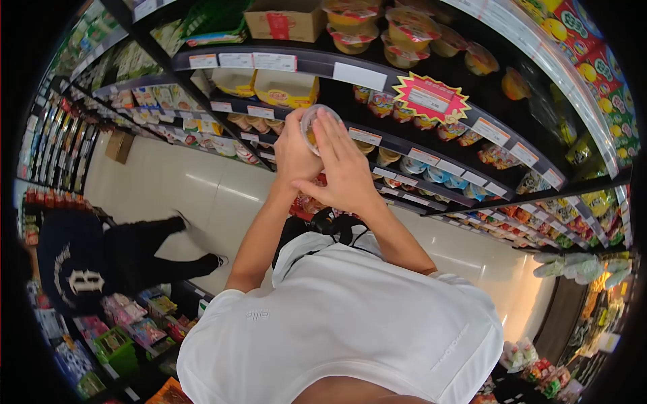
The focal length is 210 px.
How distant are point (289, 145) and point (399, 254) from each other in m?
0.277

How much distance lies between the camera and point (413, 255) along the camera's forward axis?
0.377 m

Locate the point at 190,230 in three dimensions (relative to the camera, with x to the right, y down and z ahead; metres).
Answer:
(-1.049, 0.212, 1.282)

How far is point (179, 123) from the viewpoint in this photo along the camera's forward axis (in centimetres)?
94.5

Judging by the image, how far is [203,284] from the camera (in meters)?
1.253

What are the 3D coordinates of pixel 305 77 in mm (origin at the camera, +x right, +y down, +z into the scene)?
(-84, -409, 586)

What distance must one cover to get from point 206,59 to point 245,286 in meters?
0.500

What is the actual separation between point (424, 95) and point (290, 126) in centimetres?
24.6

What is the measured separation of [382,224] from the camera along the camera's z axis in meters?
0.349

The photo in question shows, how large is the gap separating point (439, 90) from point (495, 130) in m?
0.155

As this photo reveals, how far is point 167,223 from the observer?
107.0cm

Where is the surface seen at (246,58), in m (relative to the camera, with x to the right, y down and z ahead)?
(-0.175, -0.297, 0.324)

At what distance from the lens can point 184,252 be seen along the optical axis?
1156 mm

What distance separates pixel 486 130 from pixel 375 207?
0.961 ft

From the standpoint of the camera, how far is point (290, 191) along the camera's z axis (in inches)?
13.36

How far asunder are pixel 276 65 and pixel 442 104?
1.074 ft

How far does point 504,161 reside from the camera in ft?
1.579

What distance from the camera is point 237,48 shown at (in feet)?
1.004
